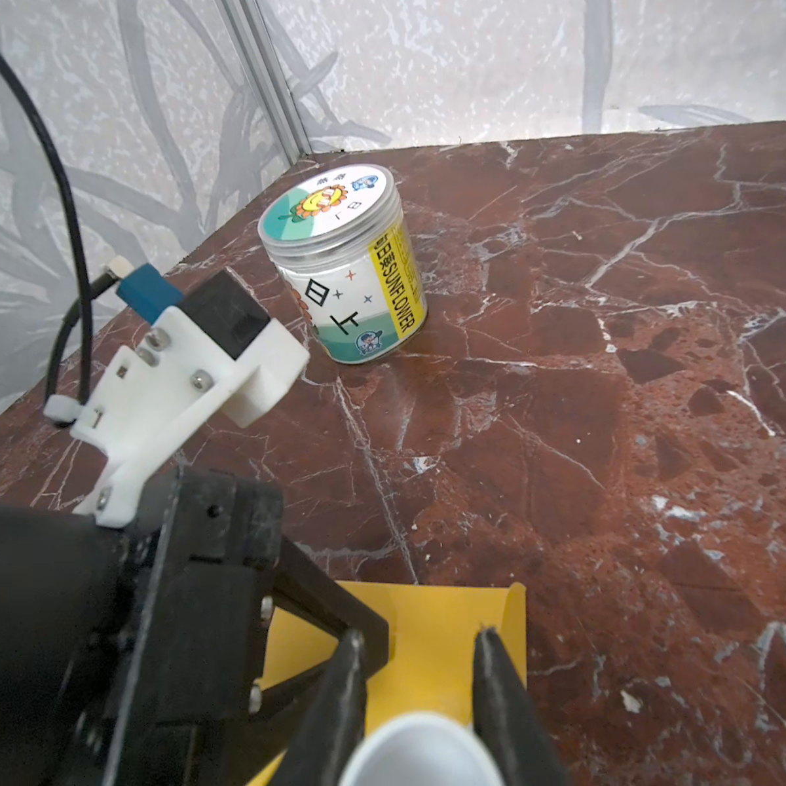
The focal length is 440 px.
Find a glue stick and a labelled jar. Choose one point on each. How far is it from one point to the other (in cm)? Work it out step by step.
Glue stick: at (418, 749), depth ≈ 6.5 cm
Labelled jar: at (346, 266), depth ≈ 24.2 cm
Offset across the image ≈ 12.1 cm
Depth offset = 24.2 - 6.5 = 17.7 cm
Total distance = sqrt(offset across the image^2 + depth offset^2) = sqrt(12.1^2 + 17.7^2) = 21.4 cm
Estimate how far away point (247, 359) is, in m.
0.150
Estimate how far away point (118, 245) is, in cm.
46.8
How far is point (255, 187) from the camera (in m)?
0.592
